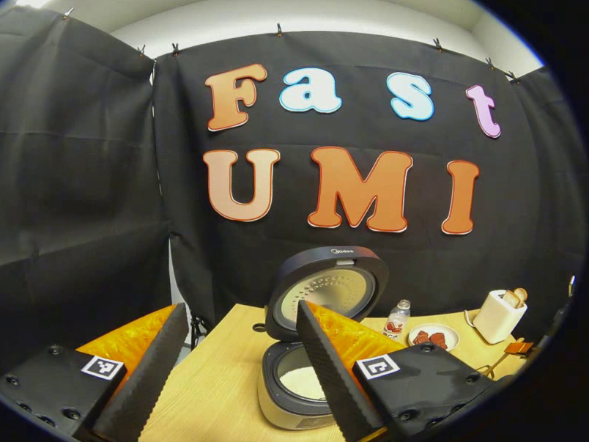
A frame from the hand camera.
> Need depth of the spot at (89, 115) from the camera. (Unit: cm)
48.5 cm
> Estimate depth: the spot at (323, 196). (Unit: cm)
80.7 cm
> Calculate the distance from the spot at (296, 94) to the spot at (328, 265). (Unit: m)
0.729 m
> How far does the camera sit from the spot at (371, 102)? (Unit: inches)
28.7 in
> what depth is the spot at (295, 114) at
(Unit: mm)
774 mm
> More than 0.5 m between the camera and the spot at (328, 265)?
no
